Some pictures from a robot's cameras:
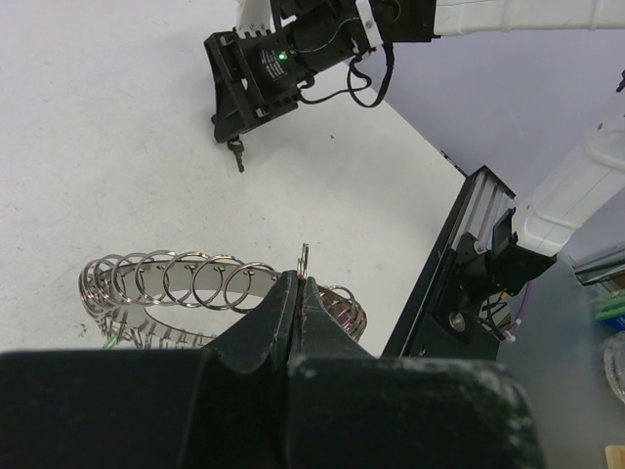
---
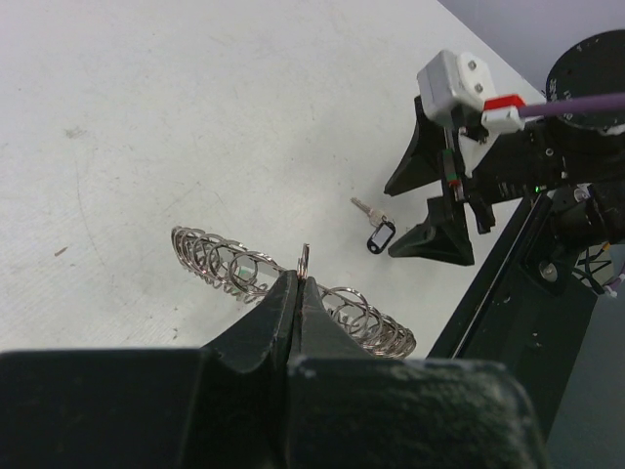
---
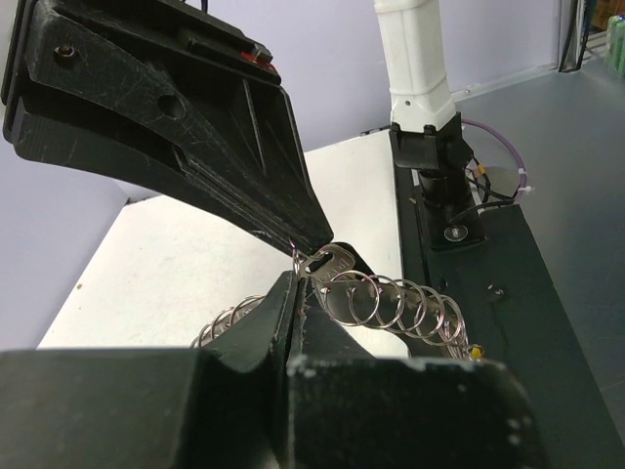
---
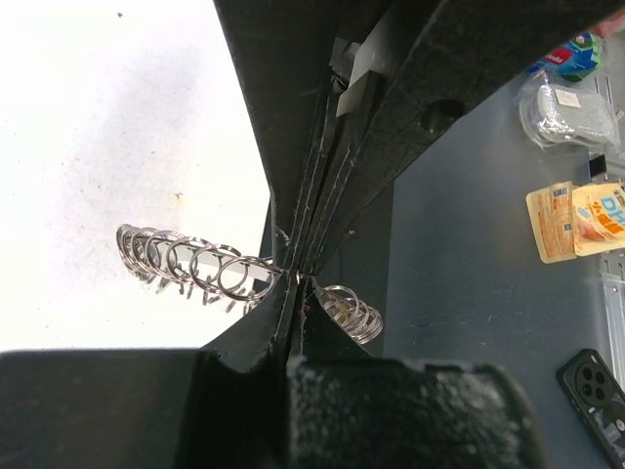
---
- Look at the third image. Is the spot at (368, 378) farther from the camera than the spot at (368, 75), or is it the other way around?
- The spot at (368, 75).
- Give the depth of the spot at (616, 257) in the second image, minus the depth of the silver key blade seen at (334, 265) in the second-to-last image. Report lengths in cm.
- 41.5 cm.
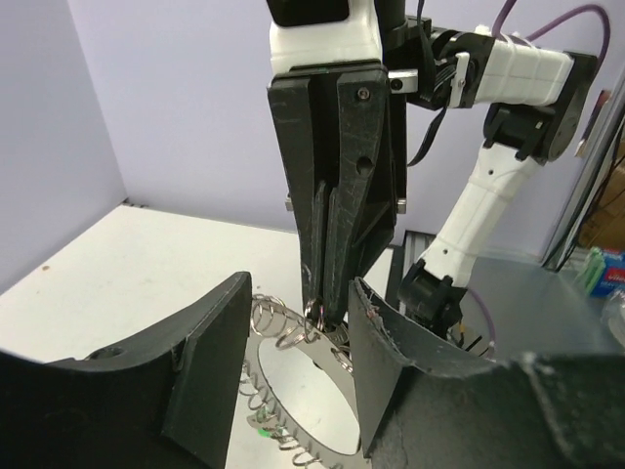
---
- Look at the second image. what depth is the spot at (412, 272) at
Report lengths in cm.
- About 46.4 cm.
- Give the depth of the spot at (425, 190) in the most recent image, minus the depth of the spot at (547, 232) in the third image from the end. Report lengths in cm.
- 33.9 cm.
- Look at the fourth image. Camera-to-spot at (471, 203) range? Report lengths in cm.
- About 56.9 cm.
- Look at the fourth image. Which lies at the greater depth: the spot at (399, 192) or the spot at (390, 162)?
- The spot at (399, 192).
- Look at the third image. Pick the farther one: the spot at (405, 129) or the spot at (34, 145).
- The spot at (405, 129).
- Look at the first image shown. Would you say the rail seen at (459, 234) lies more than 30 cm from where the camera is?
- Yes.
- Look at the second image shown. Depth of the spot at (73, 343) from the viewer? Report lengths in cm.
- About 33.4 cm.
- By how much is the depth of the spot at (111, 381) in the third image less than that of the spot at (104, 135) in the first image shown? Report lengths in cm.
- 40.5 cm.
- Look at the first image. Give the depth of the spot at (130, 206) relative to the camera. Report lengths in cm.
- About 41.4 cm.
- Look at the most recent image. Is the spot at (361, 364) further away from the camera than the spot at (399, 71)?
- No.
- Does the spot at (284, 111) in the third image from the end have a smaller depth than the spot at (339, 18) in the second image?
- Yes.
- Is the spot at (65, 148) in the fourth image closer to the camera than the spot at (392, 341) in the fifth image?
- No.
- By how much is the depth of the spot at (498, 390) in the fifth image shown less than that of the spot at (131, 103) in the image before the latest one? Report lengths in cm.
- 42.9 cm.
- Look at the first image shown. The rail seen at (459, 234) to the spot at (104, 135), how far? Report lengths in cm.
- About 55.7 cm.
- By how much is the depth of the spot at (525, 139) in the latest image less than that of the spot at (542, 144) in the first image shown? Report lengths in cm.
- 25.2 cm.
